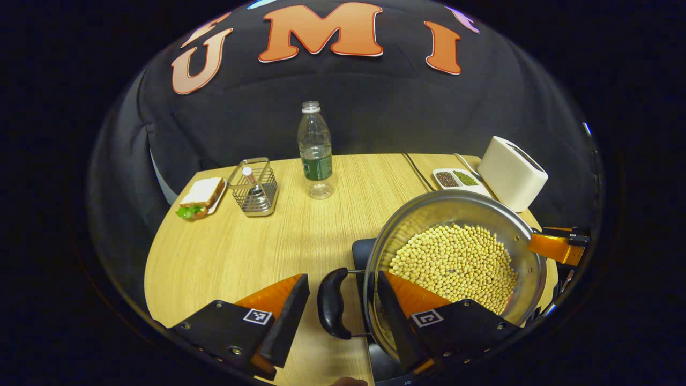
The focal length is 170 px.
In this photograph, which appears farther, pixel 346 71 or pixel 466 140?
pixel 466 140

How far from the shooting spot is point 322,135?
0.857 ft

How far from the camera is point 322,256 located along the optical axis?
0.25m

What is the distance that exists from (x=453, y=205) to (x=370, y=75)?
0.43 metres

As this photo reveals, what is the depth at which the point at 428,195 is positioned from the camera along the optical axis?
0.662 ft

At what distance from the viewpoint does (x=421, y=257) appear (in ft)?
0.63

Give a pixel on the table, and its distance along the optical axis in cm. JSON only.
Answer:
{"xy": [241, 252], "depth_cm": 25.0}

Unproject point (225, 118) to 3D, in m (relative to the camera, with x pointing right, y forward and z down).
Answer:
(-0.354, 0.378, -0.263)

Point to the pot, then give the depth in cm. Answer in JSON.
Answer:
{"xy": [455, 214], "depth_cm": 21.6}

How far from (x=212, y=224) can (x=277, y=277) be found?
0.697 ft

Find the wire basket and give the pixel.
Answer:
(255,182)

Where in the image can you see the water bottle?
(315, 153)

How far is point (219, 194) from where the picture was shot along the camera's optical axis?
0.35 meters

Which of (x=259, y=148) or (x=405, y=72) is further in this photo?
(x=259, y=148)

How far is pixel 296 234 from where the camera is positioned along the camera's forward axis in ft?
0.94

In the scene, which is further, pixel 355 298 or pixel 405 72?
pixel 405 72

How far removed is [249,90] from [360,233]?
0.49 m

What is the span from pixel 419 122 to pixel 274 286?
60.7cm

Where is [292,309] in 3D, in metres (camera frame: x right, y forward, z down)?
(-0.033, 0.088, 0.087)

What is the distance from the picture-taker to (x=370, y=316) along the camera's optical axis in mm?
101

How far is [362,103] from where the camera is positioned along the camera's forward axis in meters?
0.43
